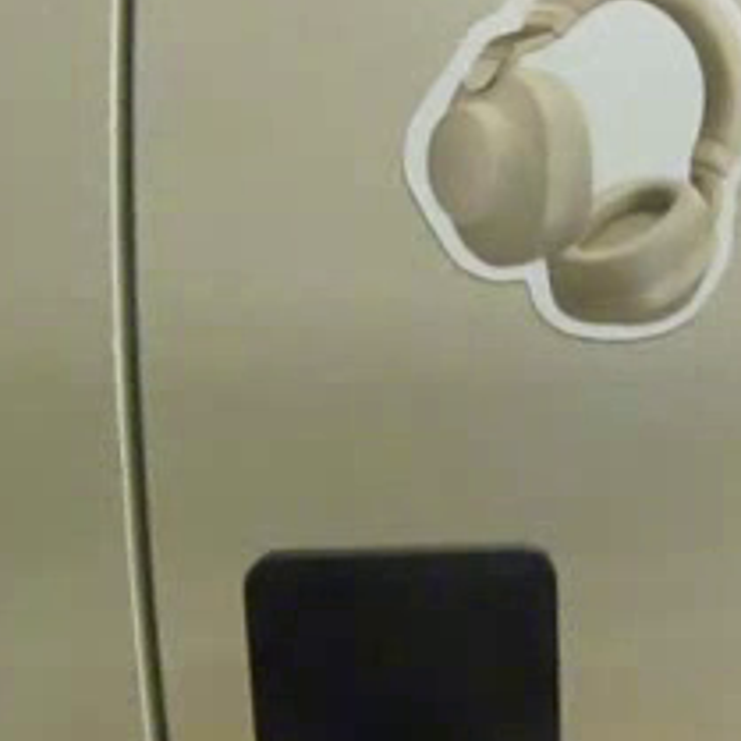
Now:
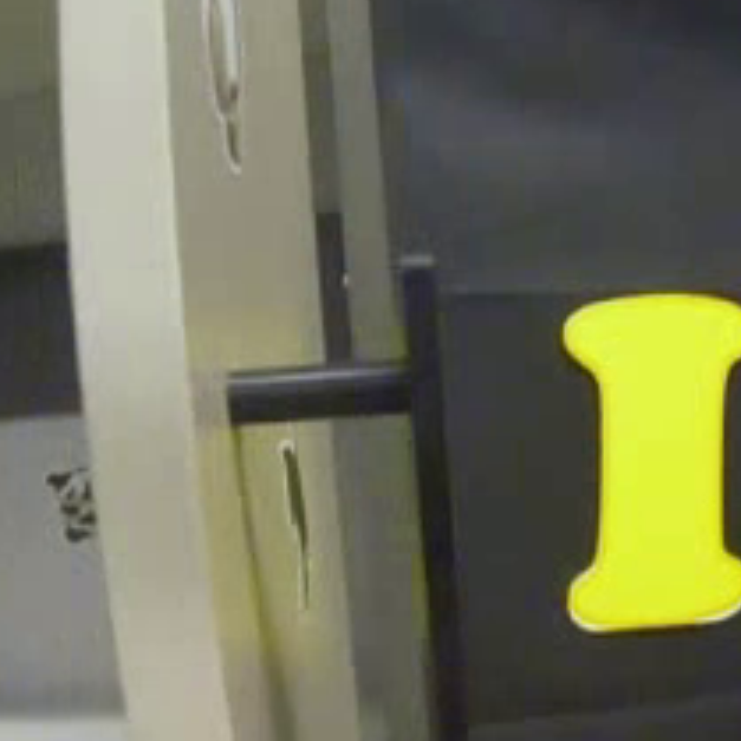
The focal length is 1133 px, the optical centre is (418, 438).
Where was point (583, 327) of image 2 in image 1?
out of view
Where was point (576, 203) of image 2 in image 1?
out of view
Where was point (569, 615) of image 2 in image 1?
out of view
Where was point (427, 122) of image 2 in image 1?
hidden
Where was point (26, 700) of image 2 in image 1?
hidden
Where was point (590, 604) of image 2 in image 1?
out of view
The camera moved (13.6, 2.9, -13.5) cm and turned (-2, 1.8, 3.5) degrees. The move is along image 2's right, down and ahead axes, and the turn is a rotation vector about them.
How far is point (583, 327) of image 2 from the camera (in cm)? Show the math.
Match in image 1: out of view, so can't triangulate
Estimated depth: about 86.9 cm
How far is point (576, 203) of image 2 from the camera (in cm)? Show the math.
Match in image 1: out of view, so can't triangulate
Estimated depth: about 85.6 cm
